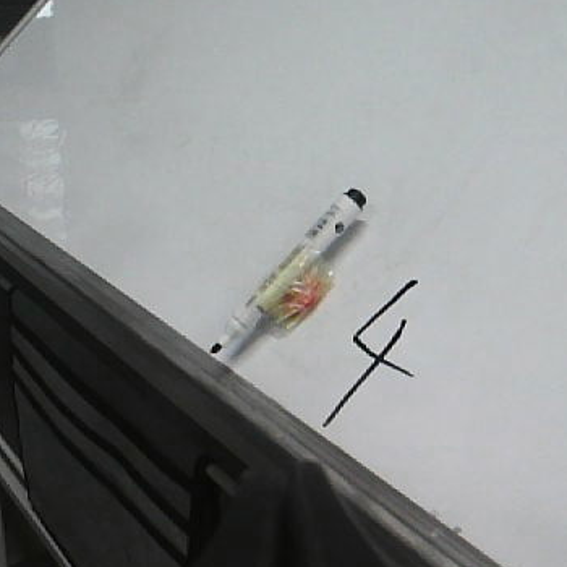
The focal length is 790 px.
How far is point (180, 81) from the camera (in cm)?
68.1
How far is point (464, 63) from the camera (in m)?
0.508
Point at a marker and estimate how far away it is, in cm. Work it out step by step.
Position in the image: (345, 211)
Opposite edges: (226, 348), (363, 194)
Size in the image = √((363 - 226)² + (348 - 194)²) = 206 px
Real size ≈ 12.6 cm
Distance from the camera = focal length · real size / size in the image = 790 · 12.6 / 206 = 48.3 cm
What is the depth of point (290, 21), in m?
0.637
